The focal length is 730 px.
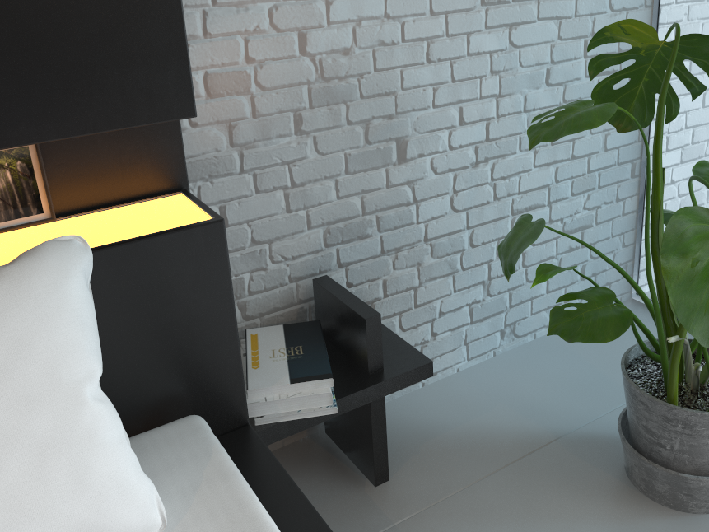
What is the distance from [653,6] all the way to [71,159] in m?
1.74

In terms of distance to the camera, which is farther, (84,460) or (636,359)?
(636,359)

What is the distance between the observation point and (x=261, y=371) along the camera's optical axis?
158cm

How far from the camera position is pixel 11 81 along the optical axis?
1156mm

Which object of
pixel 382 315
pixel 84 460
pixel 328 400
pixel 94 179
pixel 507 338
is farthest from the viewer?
pixel 507 338

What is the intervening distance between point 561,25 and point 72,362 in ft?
5.13

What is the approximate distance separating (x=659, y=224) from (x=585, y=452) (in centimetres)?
67

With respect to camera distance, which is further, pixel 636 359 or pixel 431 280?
pixel 431 280

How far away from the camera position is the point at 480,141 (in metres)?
1.95

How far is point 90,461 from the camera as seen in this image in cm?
101

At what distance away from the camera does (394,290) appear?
6.47ft

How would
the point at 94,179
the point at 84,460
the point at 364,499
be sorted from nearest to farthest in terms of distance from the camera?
the point at 84,460, the point at 94,179, the point at 364,499

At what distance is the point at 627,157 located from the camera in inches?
90.4

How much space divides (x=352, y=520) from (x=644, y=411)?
2.27 feet

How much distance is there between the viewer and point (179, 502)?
115 cm

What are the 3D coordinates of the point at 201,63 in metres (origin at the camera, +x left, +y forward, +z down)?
(0.32, 1.49, -0.42)

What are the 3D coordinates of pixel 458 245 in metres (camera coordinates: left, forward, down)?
(-0.29, 2.04, -0.06)

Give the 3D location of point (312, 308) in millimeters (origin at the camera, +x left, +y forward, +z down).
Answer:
(105, 1849, 104)

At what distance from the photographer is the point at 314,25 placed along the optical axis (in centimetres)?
159

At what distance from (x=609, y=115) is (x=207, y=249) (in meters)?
0.75

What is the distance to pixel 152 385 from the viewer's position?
135 centimetres

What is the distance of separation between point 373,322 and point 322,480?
46 centimetres
